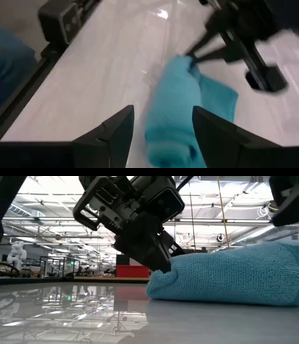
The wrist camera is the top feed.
Question: Tell me how far the end effector's fingertips are from the thick roll seen at (174, 110). Roughly is fine. Tell me briefly.
Answer: Close to 5 cm.

